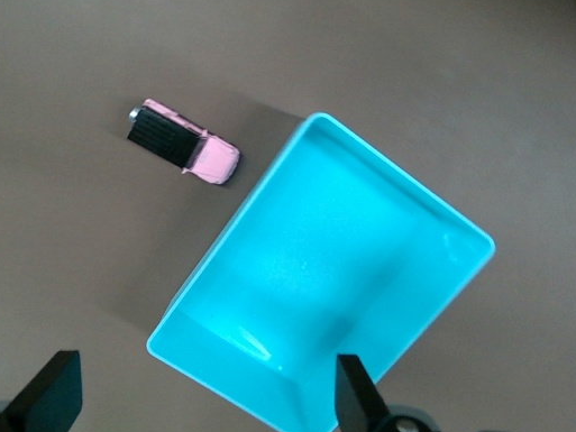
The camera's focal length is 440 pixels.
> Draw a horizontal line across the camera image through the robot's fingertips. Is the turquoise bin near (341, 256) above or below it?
Above
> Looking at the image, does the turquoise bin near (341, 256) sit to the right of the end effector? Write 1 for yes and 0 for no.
1
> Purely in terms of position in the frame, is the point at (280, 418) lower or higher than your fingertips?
Lower
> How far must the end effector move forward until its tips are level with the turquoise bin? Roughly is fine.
About 38 cm
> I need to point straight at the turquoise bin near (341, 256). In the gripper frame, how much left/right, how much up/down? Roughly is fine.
Right: 14 cm and down: 5 cm
